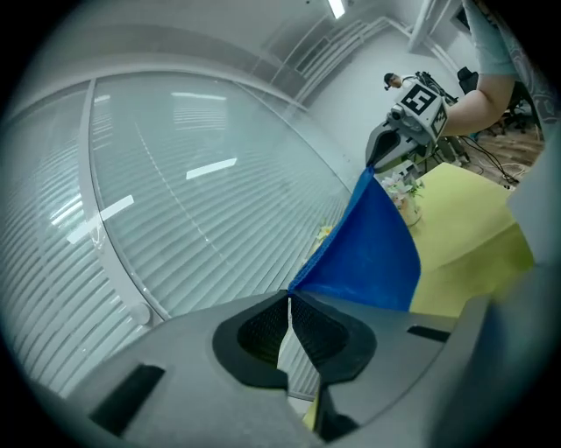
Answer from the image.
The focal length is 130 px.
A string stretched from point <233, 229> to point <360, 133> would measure 305.1cm.
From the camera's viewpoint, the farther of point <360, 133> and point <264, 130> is point <360, 133>.
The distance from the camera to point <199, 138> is 32.2cm.
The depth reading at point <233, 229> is 27.5cm.
